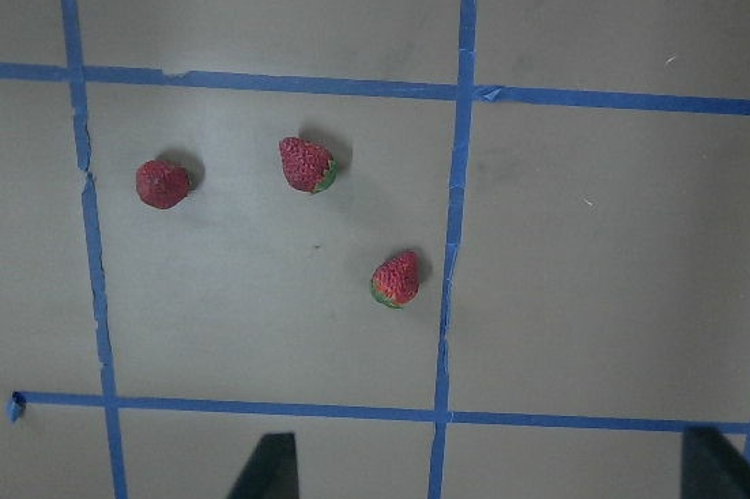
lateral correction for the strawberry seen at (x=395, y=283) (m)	left 0.04
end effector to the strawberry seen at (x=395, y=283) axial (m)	0.25
